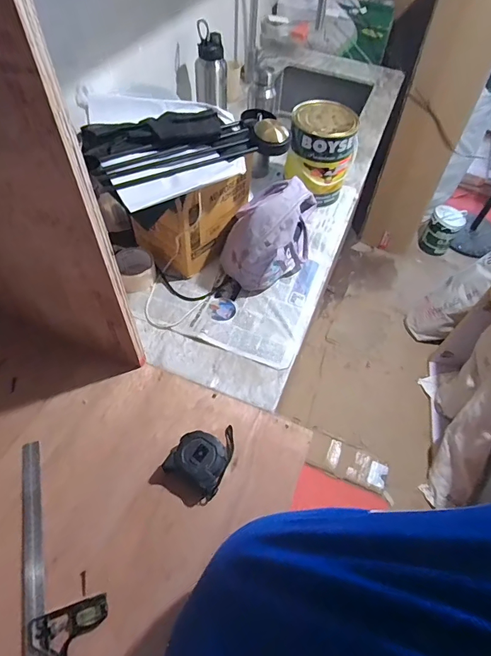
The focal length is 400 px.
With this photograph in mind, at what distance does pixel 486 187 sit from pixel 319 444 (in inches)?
76.63

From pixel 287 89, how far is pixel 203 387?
1.476 meters

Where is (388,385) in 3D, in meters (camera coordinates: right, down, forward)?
(0.644, 0.256, 1.786)

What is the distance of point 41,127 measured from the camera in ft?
1.265

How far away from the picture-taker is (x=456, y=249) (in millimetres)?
2221

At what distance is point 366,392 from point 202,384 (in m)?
1.212

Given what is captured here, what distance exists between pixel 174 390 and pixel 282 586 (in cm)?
48.1

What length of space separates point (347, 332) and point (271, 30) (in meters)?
1.313

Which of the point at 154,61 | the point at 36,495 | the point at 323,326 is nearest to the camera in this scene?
the point at 36,495

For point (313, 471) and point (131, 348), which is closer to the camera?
point (131, 348)

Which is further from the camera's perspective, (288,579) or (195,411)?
(195,411)

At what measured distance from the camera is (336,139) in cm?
91.4

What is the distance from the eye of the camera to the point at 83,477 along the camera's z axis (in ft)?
2.125

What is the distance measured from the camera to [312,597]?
0.270m

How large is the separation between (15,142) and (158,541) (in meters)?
0.548

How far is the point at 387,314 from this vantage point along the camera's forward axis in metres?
1.874

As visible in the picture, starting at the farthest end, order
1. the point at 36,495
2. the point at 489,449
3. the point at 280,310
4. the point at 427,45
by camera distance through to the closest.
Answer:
the point at 427,45
the point at 489,449
the point at 280,310
the point at 36,495

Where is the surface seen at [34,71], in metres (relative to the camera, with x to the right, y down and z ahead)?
(-0.179, -0.217, 0.337)

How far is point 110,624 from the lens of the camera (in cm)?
55.1

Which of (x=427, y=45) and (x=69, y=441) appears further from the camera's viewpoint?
(x=427, y=45)

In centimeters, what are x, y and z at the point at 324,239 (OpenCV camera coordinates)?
(19.8, -22.1, 98.5)

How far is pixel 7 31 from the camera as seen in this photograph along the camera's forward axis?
316 mm

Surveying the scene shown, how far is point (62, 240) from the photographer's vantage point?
1.738ft
